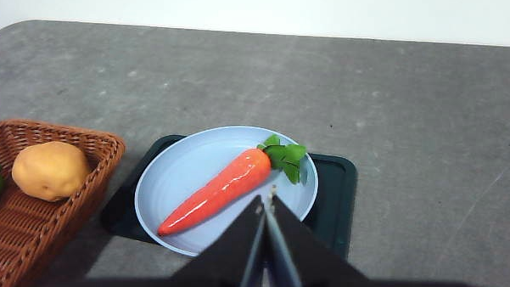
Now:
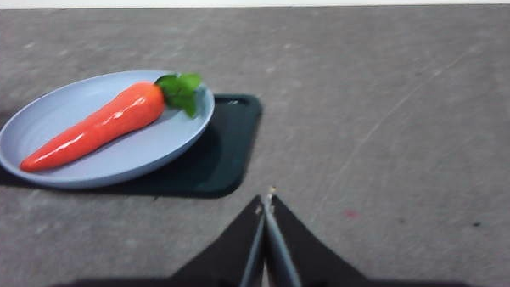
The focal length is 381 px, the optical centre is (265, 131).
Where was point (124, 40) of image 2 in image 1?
[217, 73]
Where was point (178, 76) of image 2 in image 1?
[284, 145]
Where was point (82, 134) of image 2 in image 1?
[206, 200]
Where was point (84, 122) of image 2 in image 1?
[206, 189]
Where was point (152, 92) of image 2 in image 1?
[261, 160]
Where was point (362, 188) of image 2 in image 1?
hidden
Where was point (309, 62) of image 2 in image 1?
[398, 118]
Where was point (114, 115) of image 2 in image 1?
[231, 182]
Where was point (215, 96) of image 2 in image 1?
[313, 159]
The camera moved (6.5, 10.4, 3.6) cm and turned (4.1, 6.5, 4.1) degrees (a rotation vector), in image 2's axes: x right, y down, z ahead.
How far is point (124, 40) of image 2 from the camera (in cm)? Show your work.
Same point in image 1: (217, 73)
Lens distortion: small
Corrected for the turn = (217, 73) rotated by (-4.1, -6.5, -4.1) degrees = (170, 105)
Shift in y = 105 - 40 = 65 px
Pixels from centre = 105 - 131 = -26 px
Depth = (focal length * move down - pixels from centre * move ahead) / shift = (381 * 10.4 - (-26) * 3.6) / 65 = (3962.4 - (-93.6)) / 65 = 4056 / 65 = 62.4 cm
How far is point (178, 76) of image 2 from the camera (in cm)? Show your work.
Same point in image 1: (284, 145)
Lens distortion: small
Corrected for the turn = (284, 145) rotated by (-4.1, -6.5, -4.1) degrees = (243, 173)
Shift in y = 173 - 76 = 97 px
Pixels from centre = 173 - 131 = 42 px
Depth = (focal length * move down - pixels from centre * move ahead) / shift = (381 * 10.4 - 42 * 3.6) / 97 = (3962.4 - 151.2) / 97 = 3811.2 / 97 = 39.3 cm
